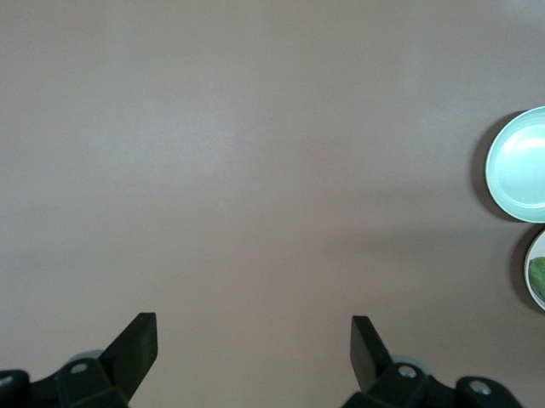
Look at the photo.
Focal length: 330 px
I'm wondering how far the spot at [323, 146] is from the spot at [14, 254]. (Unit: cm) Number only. 63.3
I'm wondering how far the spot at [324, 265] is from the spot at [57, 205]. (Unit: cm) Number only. 52.1
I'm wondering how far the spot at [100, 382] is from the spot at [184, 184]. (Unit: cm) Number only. 52.6
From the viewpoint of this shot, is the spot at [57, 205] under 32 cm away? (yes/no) No.
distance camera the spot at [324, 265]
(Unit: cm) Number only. 61.8
